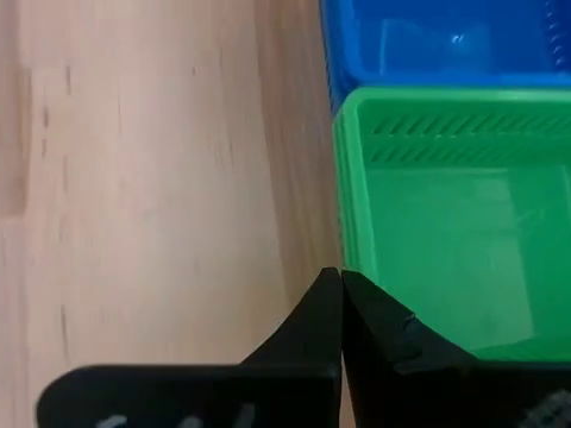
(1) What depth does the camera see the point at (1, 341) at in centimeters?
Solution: 16.4 cm
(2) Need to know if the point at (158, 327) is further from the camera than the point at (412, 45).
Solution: nope
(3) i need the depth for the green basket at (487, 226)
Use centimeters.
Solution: 19.3 cm
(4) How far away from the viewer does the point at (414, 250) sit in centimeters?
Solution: 18.7 cm
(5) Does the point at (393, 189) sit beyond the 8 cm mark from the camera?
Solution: yep
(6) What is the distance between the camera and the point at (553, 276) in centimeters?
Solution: 19.2 cm
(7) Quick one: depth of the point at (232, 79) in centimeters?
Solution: 20.1 cm
